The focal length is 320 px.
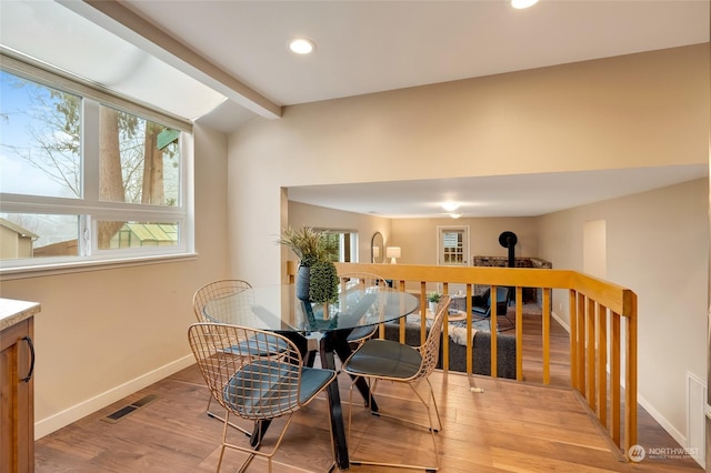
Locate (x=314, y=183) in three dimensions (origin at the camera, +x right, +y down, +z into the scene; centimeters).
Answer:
(-38, -50, 296)

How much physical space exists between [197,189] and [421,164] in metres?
2.14

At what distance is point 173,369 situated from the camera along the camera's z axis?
2.86 m

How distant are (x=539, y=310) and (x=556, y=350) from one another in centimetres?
255

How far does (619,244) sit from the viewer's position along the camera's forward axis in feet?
12.2

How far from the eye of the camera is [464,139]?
247 cm

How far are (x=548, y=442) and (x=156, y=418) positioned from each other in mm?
2501

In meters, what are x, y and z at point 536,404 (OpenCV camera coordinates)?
(1.26, 1.18, 2.20)

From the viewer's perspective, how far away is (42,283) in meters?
1.97

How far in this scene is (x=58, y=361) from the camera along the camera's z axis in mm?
2053

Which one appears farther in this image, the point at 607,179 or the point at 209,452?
the point at 607,179

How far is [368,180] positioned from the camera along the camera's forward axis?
2.77 m

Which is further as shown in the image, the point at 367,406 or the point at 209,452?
the point at 367,406

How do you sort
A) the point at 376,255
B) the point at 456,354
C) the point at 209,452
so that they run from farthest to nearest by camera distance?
the point at 376,255 → the point at 456,354 → the point at 209,452

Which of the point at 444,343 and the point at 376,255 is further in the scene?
the point at 376,255

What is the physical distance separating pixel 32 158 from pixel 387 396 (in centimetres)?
291

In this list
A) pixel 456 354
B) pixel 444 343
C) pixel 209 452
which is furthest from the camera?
pixel 456 354

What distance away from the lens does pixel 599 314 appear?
203 centimetres

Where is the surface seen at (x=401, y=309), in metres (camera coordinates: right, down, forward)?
(0.29, 0.46, 2.01)

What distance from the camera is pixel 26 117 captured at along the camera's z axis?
79.4 inches

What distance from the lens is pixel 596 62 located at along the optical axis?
2170mm

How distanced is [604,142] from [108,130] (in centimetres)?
367

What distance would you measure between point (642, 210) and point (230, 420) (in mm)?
4274
